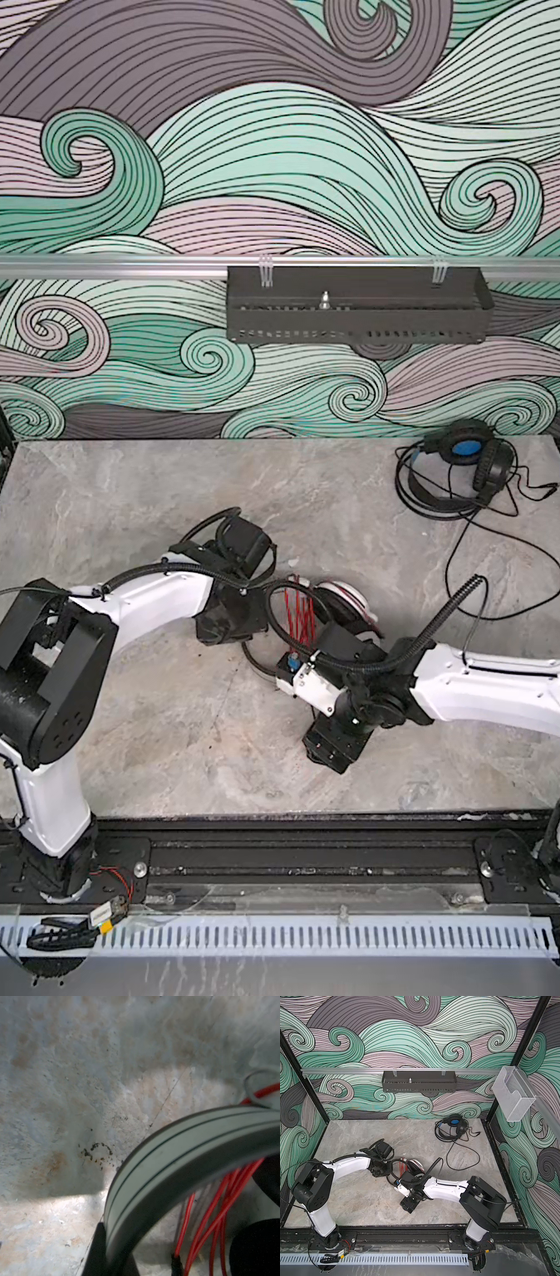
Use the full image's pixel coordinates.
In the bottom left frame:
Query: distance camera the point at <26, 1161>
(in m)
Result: It's about 0.087 meters away.
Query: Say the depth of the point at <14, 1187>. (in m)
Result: It's roughly 0.087 meters from the lens.
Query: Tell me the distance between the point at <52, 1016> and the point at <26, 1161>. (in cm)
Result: That's roughly 7.9 centimeters.
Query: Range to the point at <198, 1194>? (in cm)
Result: Depth: 15.0 centimeters.
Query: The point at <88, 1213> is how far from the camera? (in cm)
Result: Roughly 11.1 centimeters from the viewpoint.
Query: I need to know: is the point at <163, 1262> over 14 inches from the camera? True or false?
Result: False
